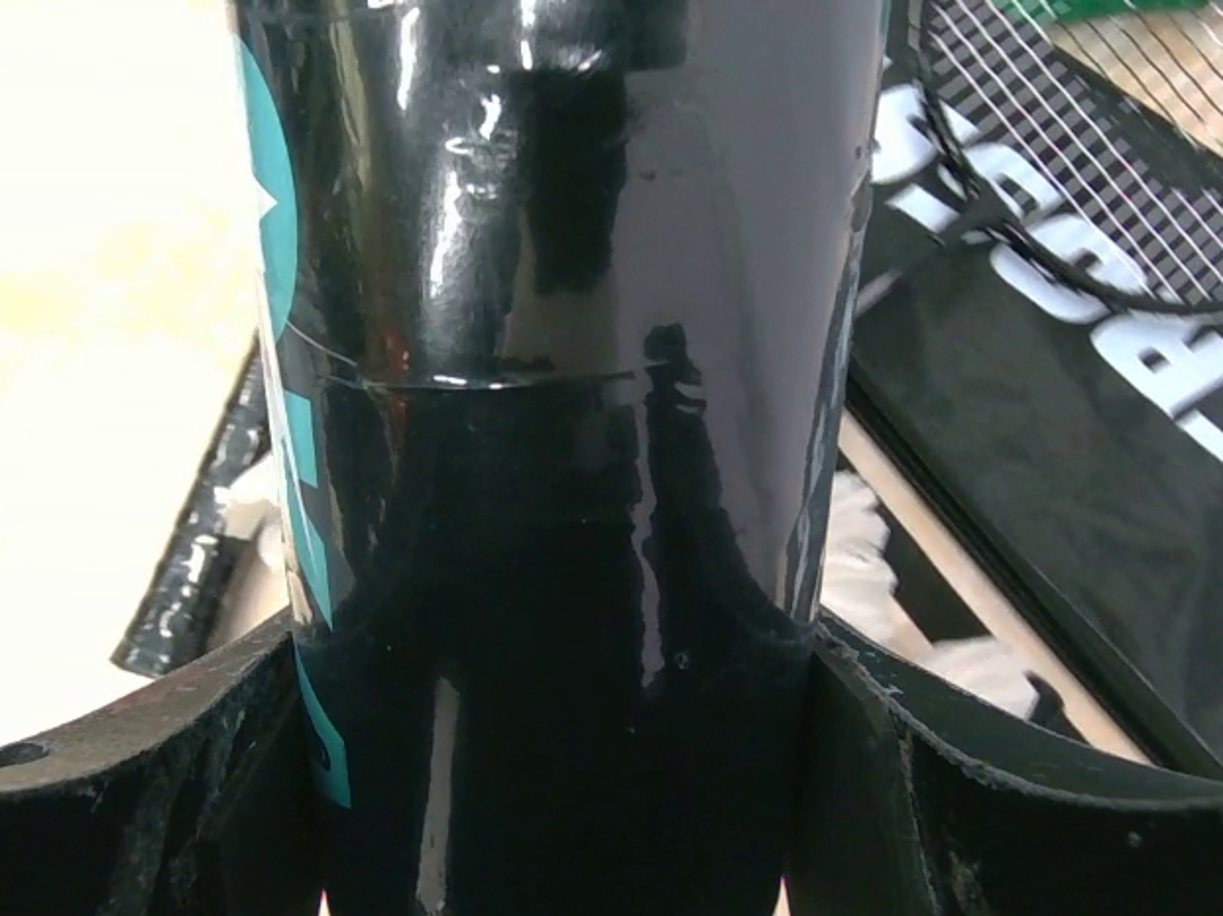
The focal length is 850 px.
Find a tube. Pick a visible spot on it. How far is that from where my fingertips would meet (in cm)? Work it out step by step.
Where the fingertips would meet: at (562, 595), depth ≈ 14.9 cm
Tube: at (563, 171), depth ≈ 6.1 cm
Ahead = object depth - fingertip depth = 6.1 - 14.9 = -8.8 cm
Right of the fingertips ≈ 0.2 cm
Down from the fingertips ≈ -4.3 cm
Distance = √(ahead² + right² + down²) = √((-8.8)² + 0.2² + (-4.3)²) = 9.8 cm
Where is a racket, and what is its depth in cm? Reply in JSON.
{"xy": [1206, 126], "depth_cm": 33.1}
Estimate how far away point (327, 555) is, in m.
0.080
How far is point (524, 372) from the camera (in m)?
0.067
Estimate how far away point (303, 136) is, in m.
0.066
